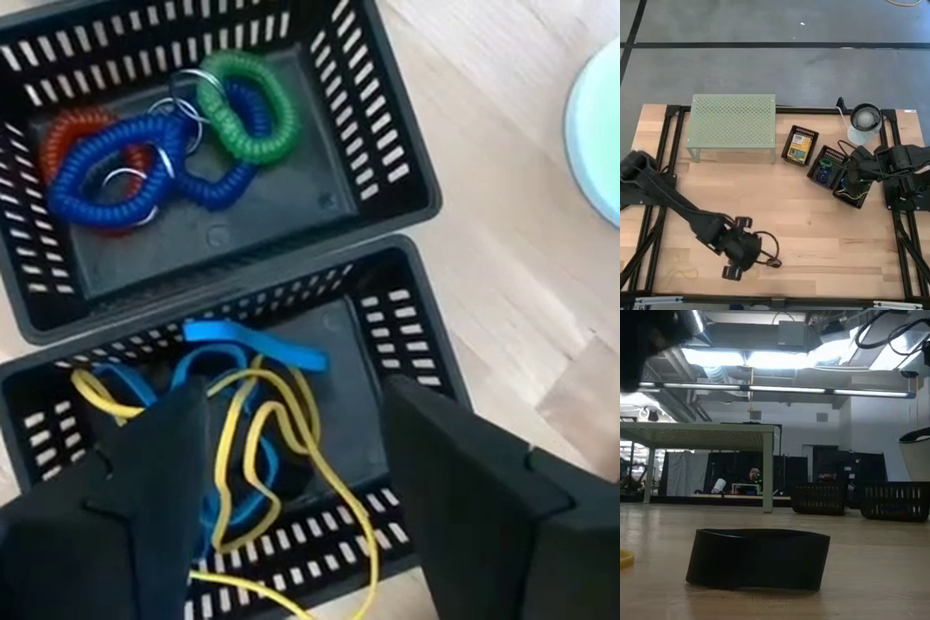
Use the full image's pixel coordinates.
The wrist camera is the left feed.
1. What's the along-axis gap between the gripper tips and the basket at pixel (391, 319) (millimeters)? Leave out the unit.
113
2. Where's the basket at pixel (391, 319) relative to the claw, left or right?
right
